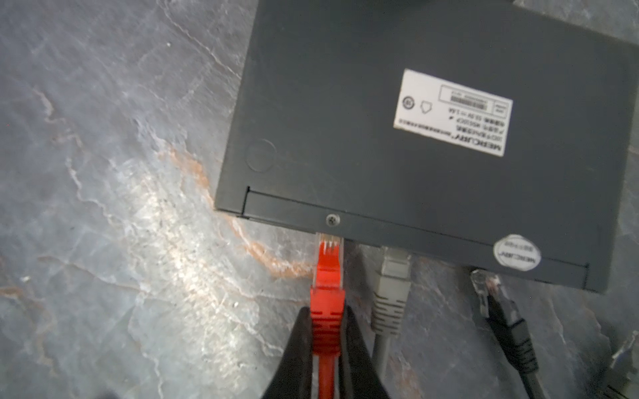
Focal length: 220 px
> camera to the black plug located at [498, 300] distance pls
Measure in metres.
0.102 m, roughly.
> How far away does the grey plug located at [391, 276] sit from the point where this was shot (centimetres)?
Roughly 9.4 cm from the viewpoint.
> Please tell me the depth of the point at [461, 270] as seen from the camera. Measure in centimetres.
About 11.3 cm from the camera.
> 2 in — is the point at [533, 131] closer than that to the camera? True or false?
false
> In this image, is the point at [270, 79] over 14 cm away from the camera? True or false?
false
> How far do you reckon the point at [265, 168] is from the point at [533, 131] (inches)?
Straight line: 4.5 in.
